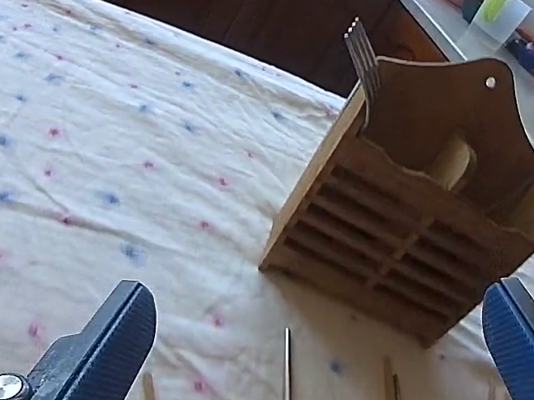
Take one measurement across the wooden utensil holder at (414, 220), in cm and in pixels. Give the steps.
Actual size ≈ 18.6 cm
Opposite edges: (379, 319), (478, 59)
Size in the image = sqrt((478 - 379)^2 + (319 - 59)^2) = 278 px
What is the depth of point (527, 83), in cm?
119.0
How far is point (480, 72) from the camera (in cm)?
31.4
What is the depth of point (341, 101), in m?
0.589
